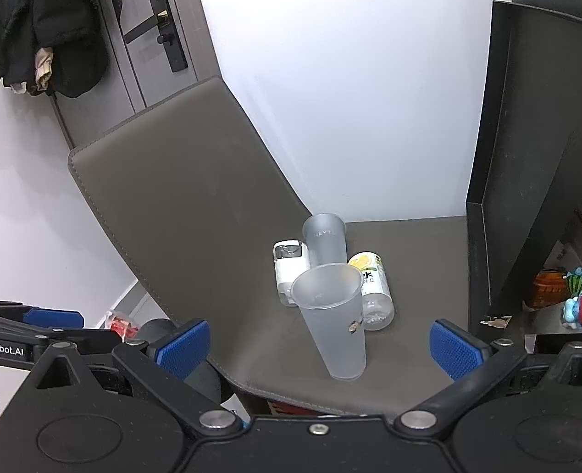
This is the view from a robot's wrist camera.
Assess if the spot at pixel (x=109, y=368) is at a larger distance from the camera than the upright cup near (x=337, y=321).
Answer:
no
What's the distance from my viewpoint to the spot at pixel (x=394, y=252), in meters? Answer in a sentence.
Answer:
The z-distance from the camera to the spot at pixel (x=394, y=252) is 0.596 m.
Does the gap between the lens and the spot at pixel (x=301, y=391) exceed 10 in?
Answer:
yes
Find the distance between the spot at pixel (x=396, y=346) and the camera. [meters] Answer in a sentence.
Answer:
Looking through the camera, the spot at pixel (x=396, y=346) is about 0.438 m away.
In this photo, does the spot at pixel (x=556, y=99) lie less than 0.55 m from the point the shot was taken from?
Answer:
yes
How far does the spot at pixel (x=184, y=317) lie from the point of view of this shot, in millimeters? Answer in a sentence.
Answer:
The spot at pixel (x=184, y=317) is at a depth of 439 mm.
